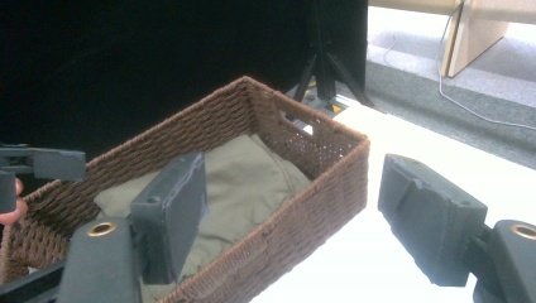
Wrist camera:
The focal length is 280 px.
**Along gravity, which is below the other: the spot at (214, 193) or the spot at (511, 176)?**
It's the spot at (511, 176).

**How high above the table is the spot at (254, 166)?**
It's 1.7 inches up.

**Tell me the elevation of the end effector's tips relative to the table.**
The tips are 9.7 inches up.

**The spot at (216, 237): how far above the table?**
Its height is 1.0 inches.

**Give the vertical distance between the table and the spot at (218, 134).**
Its height is 2.0 inches.

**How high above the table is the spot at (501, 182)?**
It's 0.0 inches up.

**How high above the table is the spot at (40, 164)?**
It's 8.2 inches up.

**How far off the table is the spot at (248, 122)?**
Its height is 1.9 inches.

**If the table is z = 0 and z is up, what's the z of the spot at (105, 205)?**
Its height is 2.1 inches.

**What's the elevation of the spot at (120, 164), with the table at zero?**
Its height is 3.5 inches.

